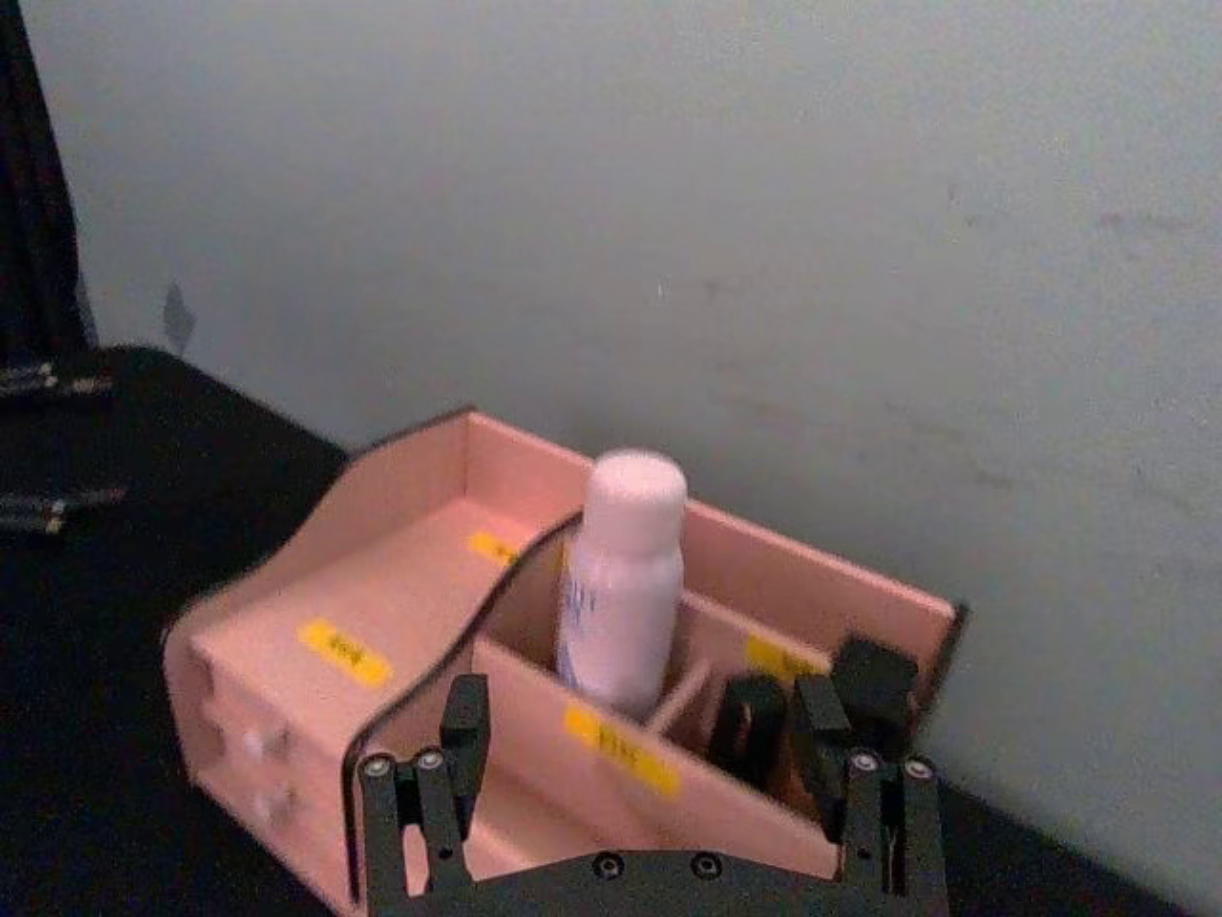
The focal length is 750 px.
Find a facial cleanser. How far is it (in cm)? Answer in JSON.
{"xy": [619, 581], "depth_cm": 26.6}
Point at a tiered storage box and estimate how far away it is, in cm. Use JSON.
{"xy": [266, 650], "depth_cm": 31.8}
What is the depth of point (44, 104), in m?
0.803
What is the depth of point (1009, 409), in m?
0.339
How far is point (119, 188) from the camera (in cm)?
77.0
